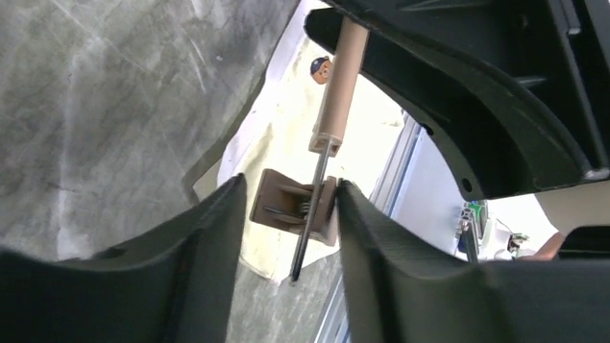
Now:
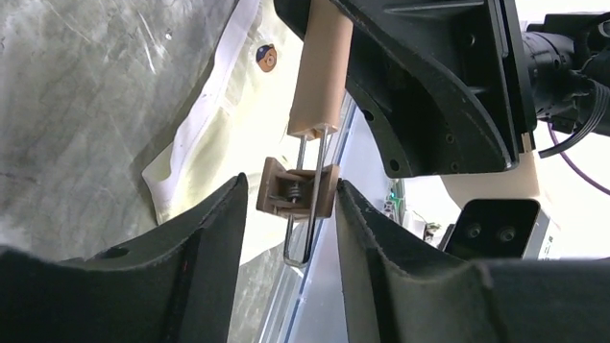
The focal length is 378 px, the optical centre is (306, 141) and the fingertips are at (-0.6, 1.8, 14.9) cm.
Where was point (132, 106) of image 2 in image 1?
[183, 125]
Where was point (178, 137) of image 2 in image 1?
[227, 153]
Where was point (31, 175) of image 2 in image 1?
[93, 190]
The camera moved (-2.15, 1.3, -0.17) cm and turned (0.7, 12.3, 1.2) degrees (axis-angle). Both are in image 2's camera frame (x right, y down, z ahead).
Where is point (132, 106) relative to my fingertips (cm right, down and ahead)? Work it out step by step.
In image 1: (183, 125)
Lens distortion: small
Without the rotation = (183, 125) rotated by (-0.7, -12.3, -1.2) degrees = (85, 132)
Shift in x = 85 - 132 = -47 px
Pixels from centre = 85 - 306 = -221 px
Depth = (focal length * move right - pixels from centre * move ahead) / shift = (378 * (-2.15) - (-221) * (-0.17)) / (-47) = (-812.7 - 37.57) / (-47) = -850.27 / (-47) = 18.1 cm
Right of the camera = (x - centre x) * depth / focal length = (132 - 306) * 18.1 / 378 = -8.3 cm
Down from the camera = (y - centre y) * depth / focal length = (106 - 141) * 18.1 / 378 = -1.7 cm
Offset = (right, down, depth) - fingertips = (-8.3, -1.7, 18.1) - (-0.6, 1.8, 14.9) = (-7.7, -3.5, 3.2) cm
If I closed now, would that point be between the fingertips? no
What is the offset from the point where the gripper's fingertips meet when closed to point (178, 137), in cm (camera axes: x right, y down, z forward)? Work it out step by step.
In image 1: (227, 153)
Lens distortion: small
Without the rotation = (227, 153) rotated by (-0.7, -12.3, -1.2) degrees = (137, 161)
Shift in x = 137 - 178 = -41 px
Pixels from centre = 137 - 306 = -169 px
Depth = (focal length * move right - pixels from centre * move ahead) / shift = (378 * (-2.15) - (-169) * (-0.17)) / (-41) = (-812.7 - 28.73) / (-41) = -841.43 / (-41) = 20.5 cm
Right of the camera = (x - centre x) * depth / focal length = (178 - 306) * 20.5 / 378 = -6.9 cm
Down from the camera = (y - centre y) * depth / focal length = (137 - 141) * 20.5 / 378 = -0.2 cm
Offset = (right, down, depth) - fingertips = (-6.9, -0.2, 20.5) - (-0.6, 1.8, 14.9) = (-6.3, -2.0, 5.6) cm
If I closed now, would that point be between the fingertips? no
